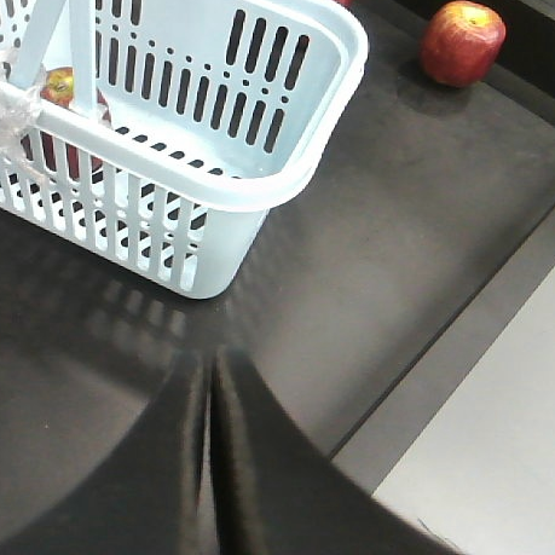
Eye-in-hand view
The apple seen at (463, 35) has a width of 7.2 centimeters.
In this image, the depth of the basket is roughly 47.0 centimeters.
